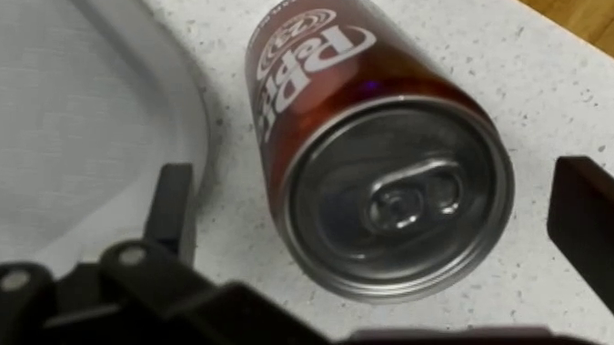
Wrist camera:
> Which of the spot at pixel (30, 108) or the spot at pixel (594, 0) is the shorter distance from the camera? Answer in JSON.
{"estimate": "spot at pixel (30, 108)"}
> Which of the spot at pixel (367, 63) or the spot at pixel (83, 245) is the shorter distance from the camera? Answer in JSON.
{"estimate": "spot at pixel (367, 63)"}
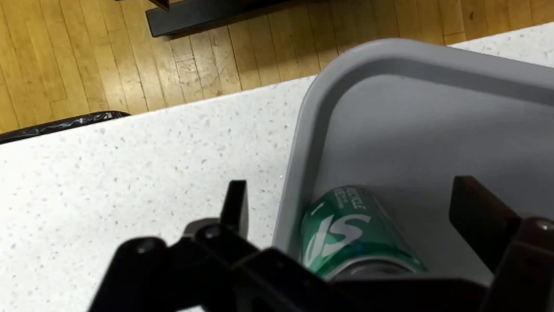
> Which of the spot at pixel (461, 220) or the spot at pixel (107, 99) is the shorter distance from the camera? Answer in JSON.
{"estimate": "spot at pixel (461, 220)"}
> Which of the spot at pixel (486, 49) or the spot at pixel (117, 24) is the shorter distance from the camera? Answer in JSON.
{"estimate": "spot at pixel (486, 49)"}
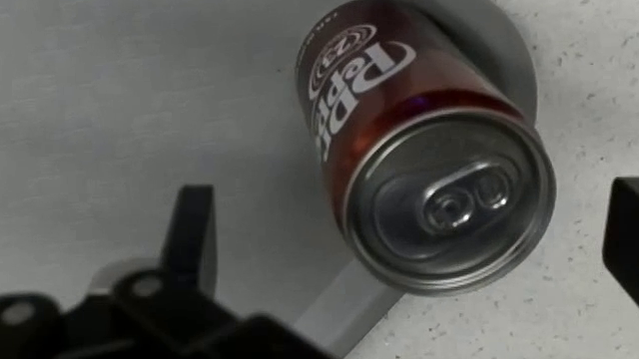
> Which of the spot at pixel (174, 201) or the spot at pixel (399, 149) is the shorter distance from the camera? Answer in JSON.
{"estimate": "spot at pixel (399, 149)"}
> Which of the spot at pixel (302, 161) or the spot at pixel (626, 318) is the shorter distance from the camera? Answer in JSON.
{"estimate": "spot at pixel (302, 161)"}
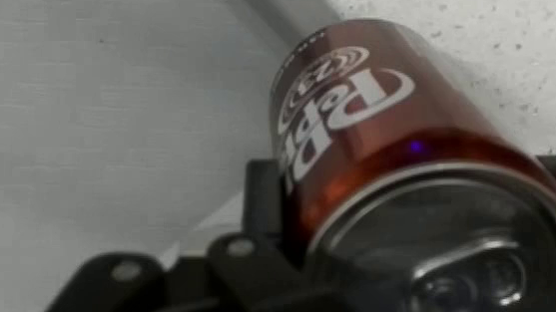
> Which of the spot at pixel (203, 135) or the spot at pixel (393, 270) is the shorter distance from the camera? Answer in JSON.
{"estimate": "spot at pixel (393, 270)"}
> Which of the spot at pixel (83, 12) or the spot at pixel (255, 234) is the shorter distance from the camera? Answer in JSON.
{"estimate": "spot at pixel (255, 234)"}
